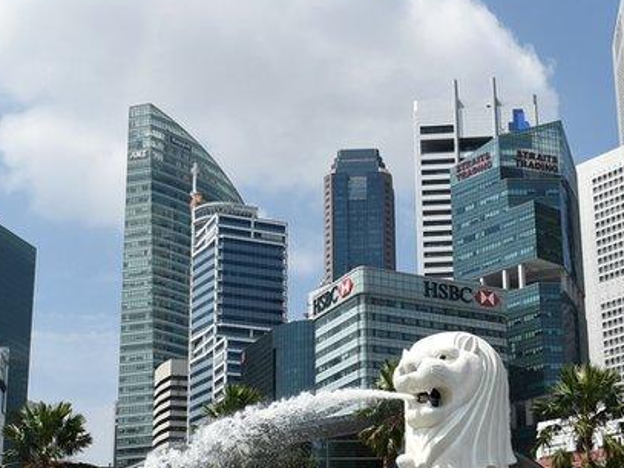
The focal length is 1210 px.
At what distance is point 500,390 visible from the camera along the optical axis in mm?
23788

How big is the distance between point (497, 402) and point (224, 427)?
12518mm

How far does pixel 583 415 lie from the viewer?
176 ft

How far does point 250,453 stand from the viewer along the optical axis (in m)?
59.9

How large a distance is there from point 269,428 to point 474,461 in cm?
2889

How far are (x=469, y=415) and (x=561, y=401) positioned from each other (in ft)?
106

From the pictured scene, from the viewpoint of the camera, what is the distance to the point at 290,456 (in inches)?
2455

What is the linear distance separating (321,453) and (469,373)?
54844 mm

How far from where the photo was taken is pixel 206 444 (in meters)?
33.1

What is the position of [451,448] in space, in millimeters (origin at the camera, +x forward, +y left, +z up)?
(22870, -2650, -4104)

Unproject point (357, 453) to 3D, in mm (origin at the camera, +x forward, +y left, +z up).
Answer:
(77473, -2927, -14092)

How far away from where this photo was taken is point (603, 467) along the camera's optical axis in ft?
180

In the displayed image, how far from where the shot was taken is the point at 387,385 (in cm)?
5083

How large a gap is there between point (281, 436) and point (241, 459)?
4.01 meters

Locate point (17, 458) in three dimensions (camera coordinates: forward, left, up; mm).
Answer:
(55745, 13078, -10067)

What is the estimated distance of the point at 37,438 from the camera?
55111mm

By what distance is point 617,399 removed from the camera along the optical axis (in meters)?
54.0
